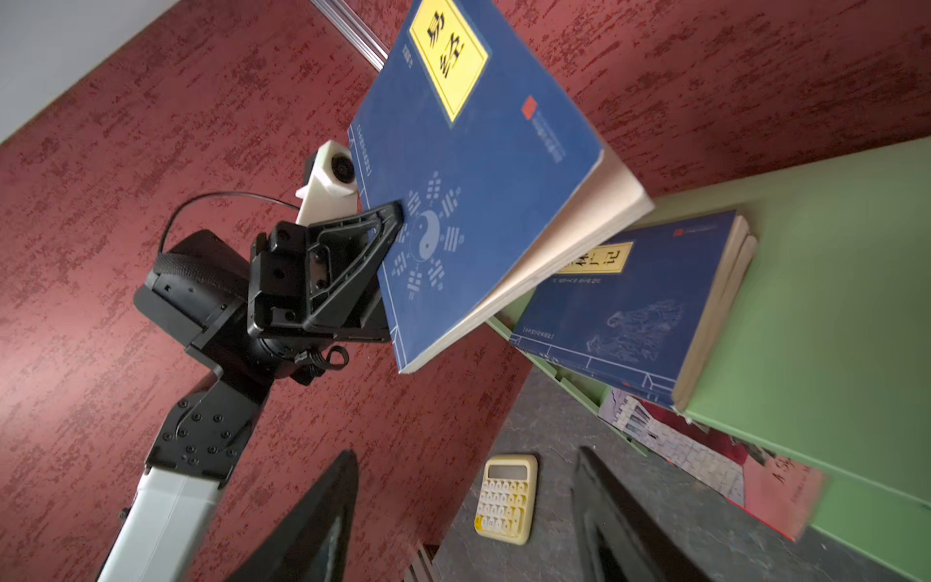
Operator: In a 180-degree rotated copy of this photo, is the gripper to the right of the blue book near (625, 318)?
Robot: yes
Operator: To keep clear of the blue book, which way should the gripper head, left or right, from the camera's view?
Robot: left
